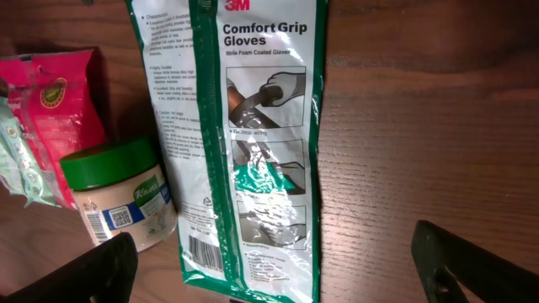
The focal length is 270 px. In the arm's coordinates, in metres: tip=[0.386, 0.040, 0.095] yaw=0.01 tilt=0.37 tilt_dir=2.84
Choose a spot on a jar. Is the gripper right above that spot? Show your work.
Jar: at (114, 178)
Where the gripper would land: (320, 156)
Error right in the picture ≈ -0.137 m
Error up in the picture ≈ -0.018 m
Picture right, in the arm's axes = (cos(yaw), sin(yaw)) = (cos(0.01), sin(0.01)) = (1.000, 0.010)
Picture up, in the arm's axes = (-sin(yaw), cos(yaw)) = (-0.010, 1.000)
Move = error right × picture right + error up × picture up = -0.137 × (1.000, 0.010) + (-0.018) × (-0.010, 1.000) = (-0.137, -0.019) m
Target = tip + move = (0.386, 0.040) + (-0.137, -0.019) = (0.249, 0.021) m
Distance to move = √((-0.137)² + (-0.019)²) = 0.138 m
Lined up (within 0.02 m)? 0.138 ≥ 0.02, so no
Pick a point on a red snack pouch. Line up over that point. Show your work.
Red snack pouch: at (49, 102)
Where the gripper would land: (320, 156)
Error right in the picture ≈ -0.224 m
Error up in the picture ≈ 0.028 m
Picture right, in the arm's axes = (cos(yaw), sin(yaw)) = (cos(0.01), sin(0.01)) = (1.000, 0.010)
Picture up, in the arm's axes = (-sin(yaw), cos(yaw)) = (-0.010, 1.000)
Move = error right × picture right + error up × picture up = -0.224 × (1.000, 0.010) + 0.028 × (-0.010, 1.000) = (-0.224, 0.026) m
Target = tip + move = (0.386, 0.040) + (-0.224, 0.026) = (0.162, 0.066) m
Distance to move = √((-0.224)² + 0.026²) = 0.226 m
Lined up already (within 0.02 m)? 0.226 ≥ 0.02, so no
